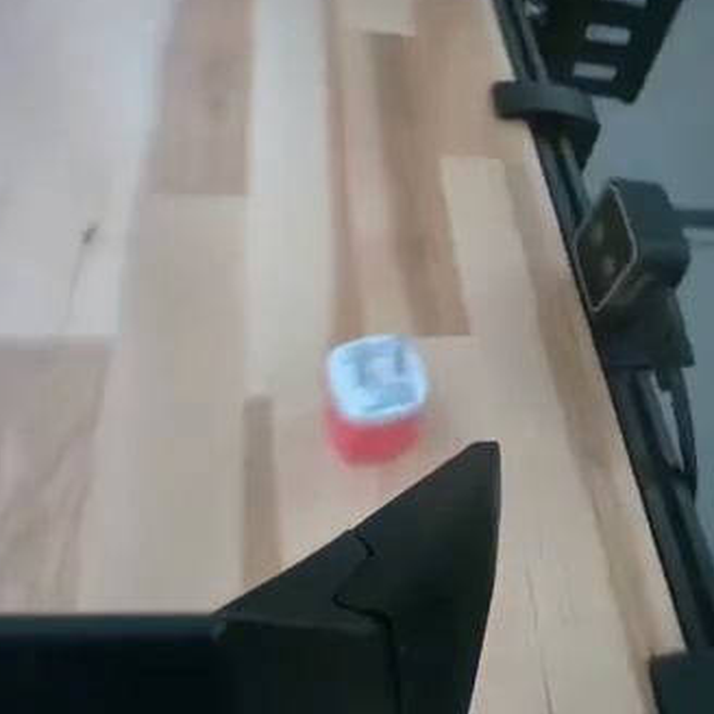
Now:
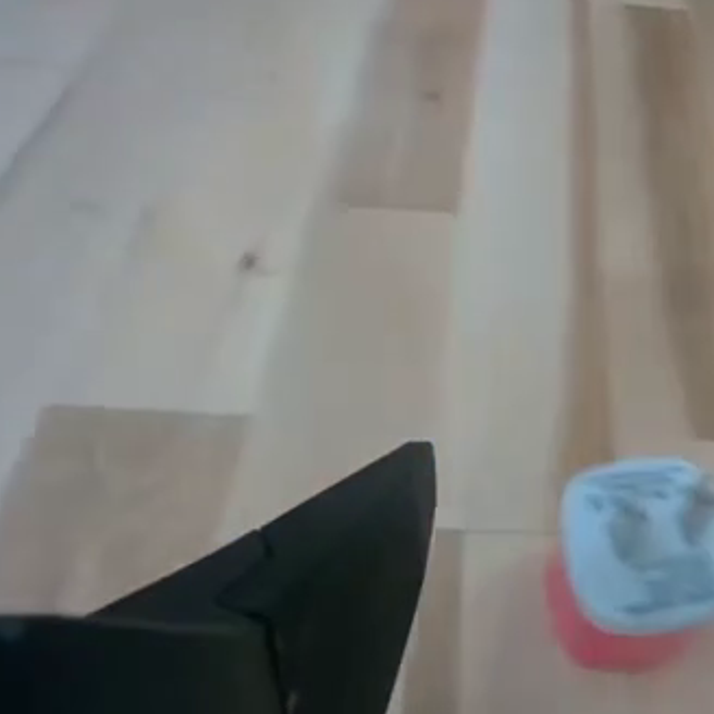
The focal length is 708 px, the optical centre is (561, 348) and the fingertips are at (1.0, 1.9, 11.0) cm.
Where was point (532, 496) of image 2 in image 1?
[312, 372]
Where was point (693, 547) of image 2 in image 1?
[401, 377]
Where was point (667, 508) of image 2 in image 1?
[386, 359]
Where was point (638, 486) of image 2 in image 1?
[370, 349]
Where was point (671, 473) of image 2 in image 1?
[389, 342]
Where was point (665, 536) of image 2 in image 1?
[385, 373]
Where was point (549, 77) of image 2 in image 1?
[309, 91]
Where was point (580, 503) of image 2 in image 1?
[336, 362]
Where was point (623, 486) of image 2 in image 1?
[360, 350]
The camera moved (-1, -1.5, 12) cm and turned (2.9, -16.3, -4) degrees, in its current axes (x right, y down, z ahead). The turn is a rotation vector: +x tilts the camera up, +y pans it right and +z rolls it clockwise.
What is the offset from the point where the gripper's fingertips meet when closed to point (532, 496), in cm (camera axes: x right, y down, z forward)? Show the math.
Match in image 1: (312, 372)
Lens distortion: small
Without the rotation = (312, 372) rotated by (-2.9, 16.3, 4) degrees = (520, 396)
Disparity in y = 396 - 496 = -100 px
Pixels from centre = 396 - 348 = 48 px
Depth = (focal length * move down - pixels from centre * move ahead) / disparity = (708 * (-1.5) - 48 * 12) / (-100) = (-1062 - 576) / (-100) = -1638 / (-100) = 16.4 cm
Right of the camera = (x - centre x) * depth / focal length = (532 - 561) * 16.4 / 708 = -0.7 cm
Down from the camera = (y - centre y) * depth / focal length = (496 - 348) * 16.4 / 708 = 3.4 cm
From the fingertips = (right, down, depth) - fingertips = (-0.7, 3.4, 16.4) - (1.0, 1.9, 11.0) = (-1.7, 1.5, 5.4) cm
Between the fingers? no
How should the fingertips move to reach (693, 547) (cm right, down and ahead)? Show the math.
Match in image 1: (401, 377)
Lens distortion: small
Without the rotation = (401, 377) rotated by (-2.9, 16.3, 4) degrees = (602, 408)
Disparity in y = 408 - 547 = -139 px
Pixels from centre = 408 - 348 = 60 px
Depth = (focal length * move down - pixels from centre * move ahead) / disparity = (708 * (-1.5) - 60 * 12) / (-139) = (-1062 - 720) / (-139) = -1782 / (-139) = 12.8 cm
Right of the camera = (x - centre x) * depth / focal length = (693 - 561) * 12.8 / 708 = 2.4 cm
Down from the camera = (y - centre y) * depth / focal length = (547 - 348) * 12.8 / 708 = 3.6 cm
From the fingertips = (right, down, depth) - fingertips = (2.4, 3.6, 12.8) - (1.0, 1.9, 11.0) = (1.4, 1.7, 1.8) cm
Between the fingers? no
